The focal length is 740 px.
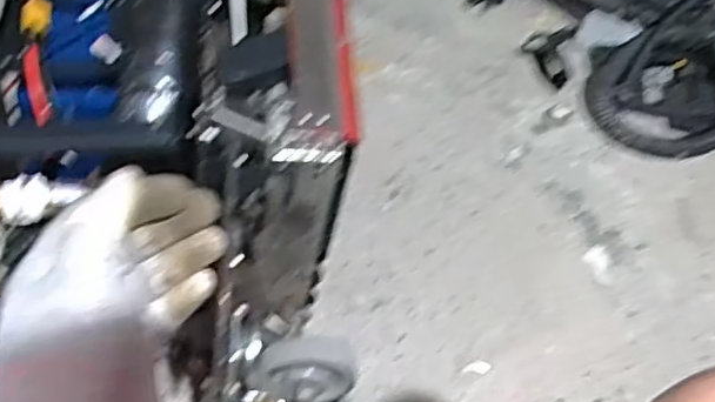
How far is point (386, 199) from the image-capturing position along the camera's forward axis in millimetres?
1133

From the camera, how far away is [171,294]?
0.348 meters

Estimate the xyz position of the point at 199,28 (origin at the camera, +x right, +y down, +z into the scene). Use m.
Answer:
(-0.148, -0.160, 0.679)

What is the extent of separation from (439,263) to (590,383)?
247 millimetres

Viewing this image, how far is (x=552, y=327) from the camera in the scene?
1059 millimetres

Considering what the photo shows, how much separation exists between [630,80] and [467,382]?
656 mm

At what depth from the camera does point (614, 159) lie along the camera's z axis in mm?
1265

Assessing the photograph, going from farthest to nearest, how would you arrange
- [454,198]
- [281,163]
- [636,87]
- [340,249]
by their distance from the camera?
[636,87] → [454,198] → [340,249] → [281,163]

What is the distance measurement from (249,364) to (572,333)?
1.741ft

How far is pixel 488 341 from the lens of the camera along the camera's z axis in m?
1.028

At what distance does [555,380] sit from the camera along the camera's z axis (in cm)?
101.3

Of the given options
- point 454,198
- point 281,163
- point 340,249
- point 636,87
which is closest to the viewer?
point 281,163

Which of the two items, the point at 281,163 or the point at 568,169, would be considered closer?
the point at 281,163

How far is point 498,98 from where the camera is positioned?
4.329 ft

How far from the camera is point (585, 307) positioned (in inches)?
42.77

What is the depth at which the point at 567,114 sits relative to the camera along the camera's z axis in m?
1.269

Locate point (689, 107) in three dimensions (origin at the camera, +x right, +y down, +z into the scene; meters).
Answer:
(0.545, -0.155, 1.338)

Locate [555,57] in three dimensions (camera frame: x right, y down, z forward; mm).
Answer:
(336, -249, 1361)

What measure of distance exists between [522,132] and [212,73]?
0.730 metres

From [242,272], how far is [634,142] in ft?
2.540

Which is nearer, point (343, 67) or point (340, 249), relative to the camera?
point (343, 67)

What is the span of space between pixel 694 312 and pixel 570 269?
170mm

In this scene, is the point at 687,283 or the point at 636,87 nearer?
the point at 687,283
